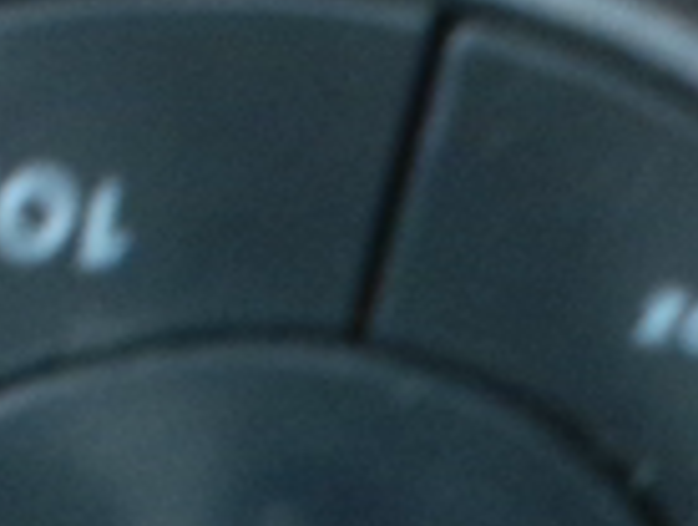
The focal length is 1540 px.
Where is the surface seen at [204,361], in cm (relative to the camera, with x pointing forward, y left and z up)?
(5.6, 0.5, -0.4)

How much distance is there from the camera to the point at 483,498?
0.060 m

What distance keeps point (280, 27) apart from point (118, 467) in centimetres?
1.8

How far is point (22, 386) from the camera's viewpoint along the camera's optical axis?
0.056 m

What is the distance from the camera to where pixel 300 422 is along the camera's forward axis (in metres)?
0.058

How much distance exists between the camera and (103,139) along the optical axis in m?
0.052

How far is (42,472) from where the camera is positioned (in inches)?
2.26

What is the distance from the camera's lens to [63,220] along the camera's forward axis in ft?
0.175

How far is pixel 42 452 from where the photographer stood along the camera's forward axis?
0.057 m

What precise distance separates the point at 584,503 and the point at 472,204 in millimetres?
14

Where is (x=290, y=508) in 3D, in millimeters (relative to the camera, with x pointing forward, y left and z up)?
(59, 2, -9)

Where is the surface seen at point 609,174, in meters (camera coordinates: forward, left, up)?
(0.054, -0.009, 0.003)

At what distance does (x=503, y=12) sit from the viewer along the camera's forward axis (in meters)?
0.052

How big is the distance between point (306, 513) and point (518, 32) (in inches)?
0.80

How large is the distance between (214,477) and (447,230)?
0.013 meters

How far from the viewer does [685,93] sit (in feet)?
0.176
